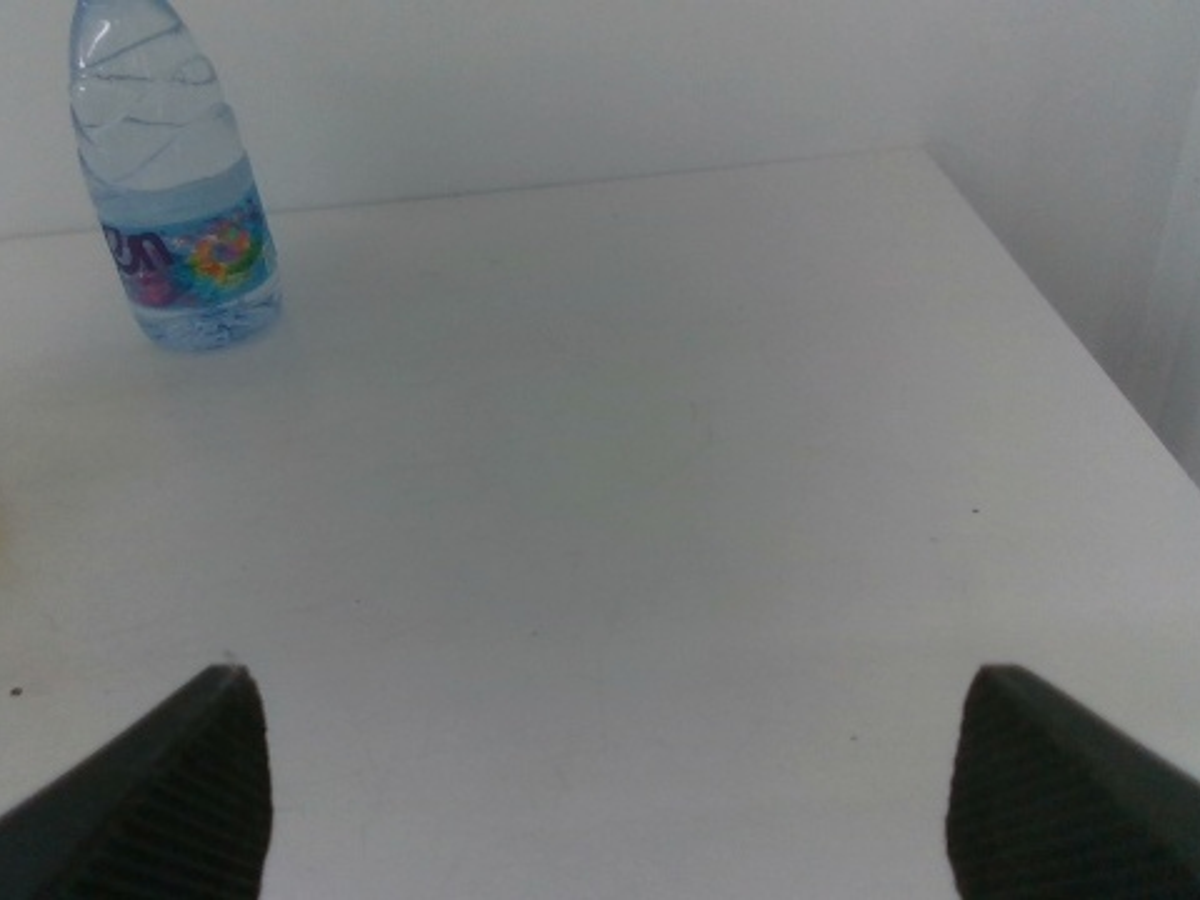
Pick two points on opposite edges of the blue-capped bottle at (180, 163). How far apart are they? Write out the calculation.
True size ≈ 6.3 cm
Endpoints: (91, 193), (241, 143)
Apparent size = √((241 − 91)² + (193 − 143)²) = 158 px
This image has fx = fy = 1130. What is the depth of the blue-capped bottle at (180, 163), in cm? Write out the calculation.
Distance from the camera = focal length × true size / apparent size = 1130 × 6.3 / 158 = 45.1 cm
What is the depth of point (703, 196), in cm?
59.1
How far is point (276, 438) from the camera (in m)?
0.434
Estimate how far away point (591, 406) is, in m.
0.435
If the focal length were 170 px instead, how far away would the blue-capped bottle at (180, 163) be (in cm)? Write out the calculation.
Distance from the camera = focal length × true size / apparent size = 170 × 6.3 / 158 = 6.8 cm
